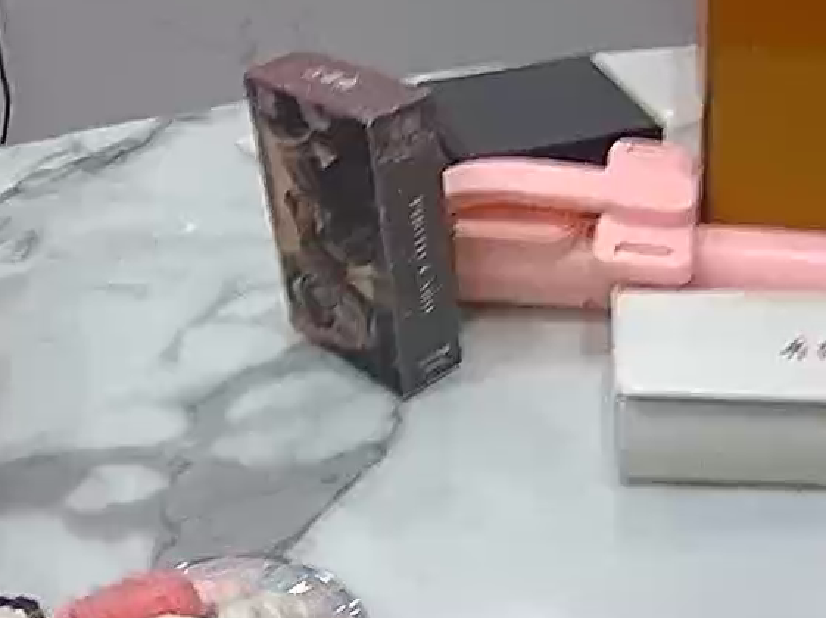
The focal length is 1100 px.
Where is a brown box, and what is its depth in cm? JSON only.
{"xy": [352, 162], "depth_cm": 27.6}
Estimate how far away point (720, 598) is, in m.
0.23
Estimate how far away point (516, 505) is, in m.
0.27
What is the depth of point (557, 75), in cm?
39.1
